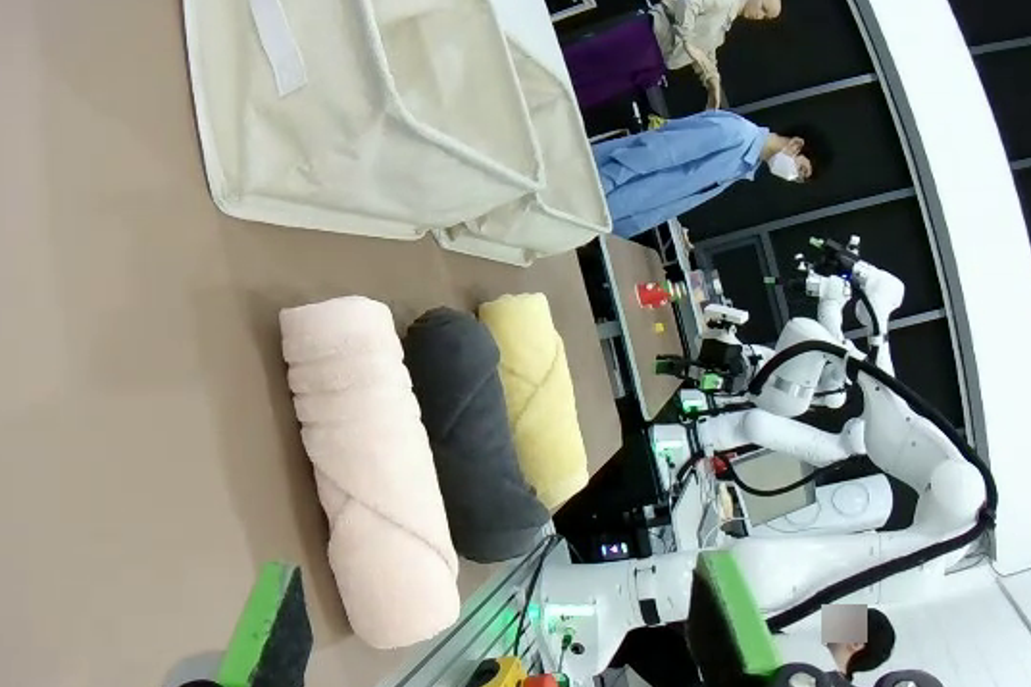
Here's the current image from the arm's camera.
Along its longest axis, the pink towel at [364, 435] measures 21 centimetres.
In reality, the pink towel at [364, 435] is 7 centimetres wide.
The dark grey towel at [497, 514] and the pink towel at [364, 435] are 17 centimetres apart.
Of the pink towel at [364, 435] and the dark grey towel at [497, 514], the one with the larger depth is the dark grey towel.
